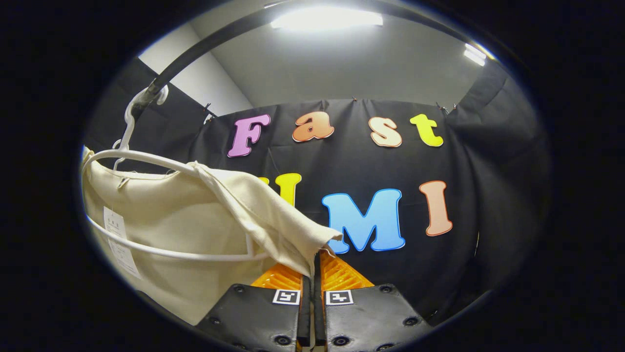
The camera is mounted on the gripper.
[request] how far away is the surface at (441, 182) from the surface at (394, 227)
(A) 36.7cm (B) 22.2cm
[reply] (A) 36.7cm
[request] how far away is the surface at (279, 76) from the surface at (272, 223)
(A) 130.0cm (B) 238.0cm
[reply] (B) 238.0cm
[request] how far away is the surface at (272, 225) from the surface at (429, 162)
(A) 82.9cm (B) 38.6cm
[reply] (A) 82.9cm
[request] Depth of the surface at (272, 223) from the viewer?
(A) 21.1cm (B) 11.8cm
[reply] (B) 11.8cm
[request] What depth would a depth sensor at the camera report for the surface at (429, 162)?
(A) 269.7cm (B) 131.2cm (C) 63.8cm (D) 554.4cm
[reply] (C) 63.8cm
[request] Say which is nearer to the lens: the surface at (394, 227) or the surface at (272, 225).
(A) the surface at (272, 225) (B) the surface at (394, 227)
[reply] (A) the surface at (272, 225)
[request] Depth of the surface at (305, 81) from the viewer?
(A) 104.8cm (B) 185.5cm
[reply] (B) 185.5cm
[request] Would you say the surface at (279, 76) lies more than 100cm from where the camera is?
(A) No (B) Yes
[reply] (B) Yes
